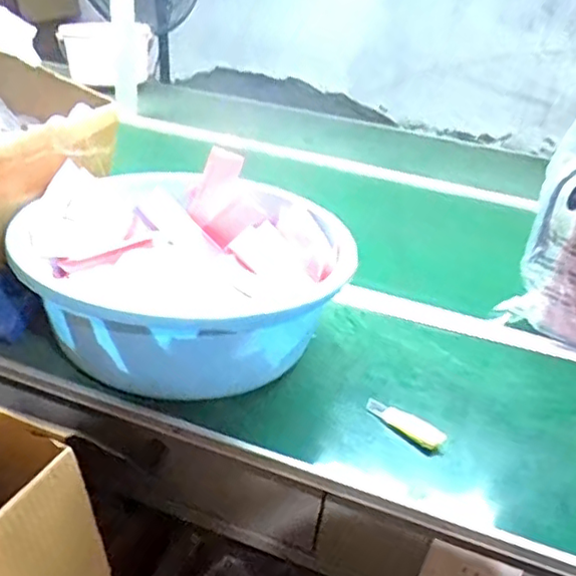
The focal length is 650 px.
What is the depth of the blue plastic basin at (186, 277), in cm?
72.2
